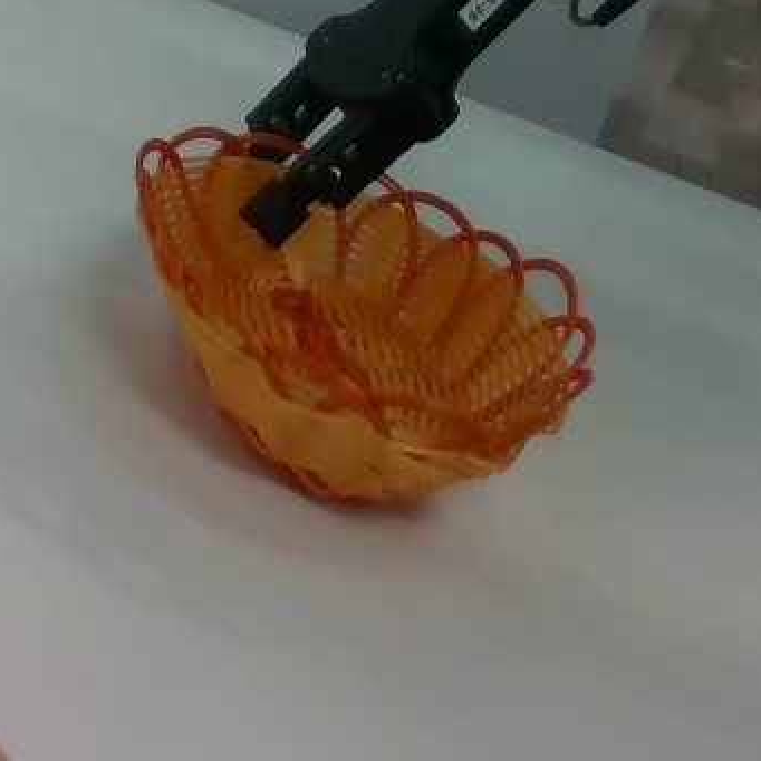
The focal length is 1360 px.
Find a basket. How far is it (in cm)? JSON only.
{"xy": [416, 315], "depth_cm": 43.9}
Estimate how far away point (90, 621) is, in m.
0.297
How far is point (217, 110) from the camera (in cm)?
65.3
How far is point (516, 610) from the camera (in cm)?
34.7
